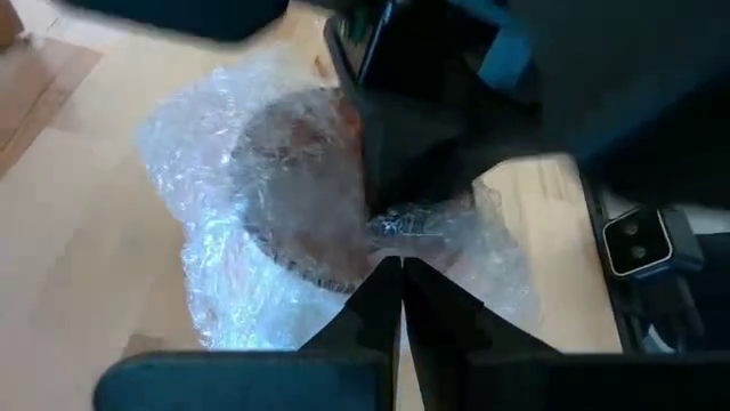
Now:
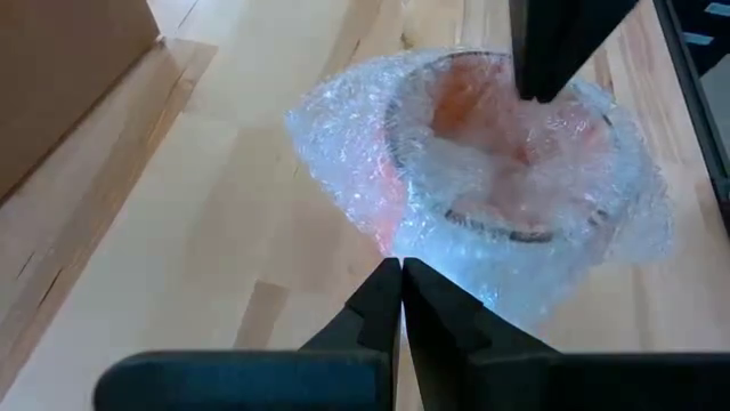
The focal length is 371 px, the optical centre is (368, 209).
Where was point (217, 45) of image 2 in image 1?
[101, 52]
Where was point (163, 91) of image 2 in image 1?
[25, 100]
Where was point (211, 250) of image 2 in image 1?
[73, 295]
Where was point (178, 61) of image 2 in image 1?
[49, 64]
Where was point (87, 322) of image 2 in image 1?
out of view
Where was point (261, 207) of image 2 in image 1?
[142, 242]
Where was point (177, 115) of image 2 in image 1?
[42, 130]
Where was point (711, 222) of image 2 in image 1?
[588, 255]
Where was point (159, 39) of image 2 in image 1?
[23, 36]
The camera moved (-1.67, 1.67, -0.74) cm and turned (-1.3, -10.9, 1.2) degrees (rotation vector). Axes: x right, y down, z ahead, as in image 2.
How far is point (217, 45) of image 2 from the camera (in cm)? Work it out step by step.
Same point in image 1: (101, 52)
Lens distortion: small
Without the rotation = (101, 52) rotated by (1.3, 10.9, -1.2) degrees = (192, 64)
Parallax in x = 192 - 217 = -25 px
Pixels from centre = 192 - 368 = -176 px
Depth = (focal length × move right - pixels from centre × move ahead) / parallax = (371 × (-1.67) - (-176) × (-0.74)) / (-25) = (-619.57 - 130.24) / (-25) = -749.81 / (-25) = 30.0 cm
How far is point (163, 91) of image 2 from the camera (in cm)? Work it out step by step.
Same point in image 1: (25, 100)
Lens distortion: small
Without the rotation = (25, 100) rotated by (1.3, 10.9, -1.2) degrees = (134, 112)
Parallax in x = 134 - 163 = -29 px
Pixels from centre = 134 - 368 = -234 px
Depth = (focal length × move right - pixels from centre × move ahead) / parallax = (371 × (-1.67) - (-234) × (-0.74)) / (-29) = (-619.57 - 173.16) / (-29) = -792.73 / (-29) = 27.3 cm
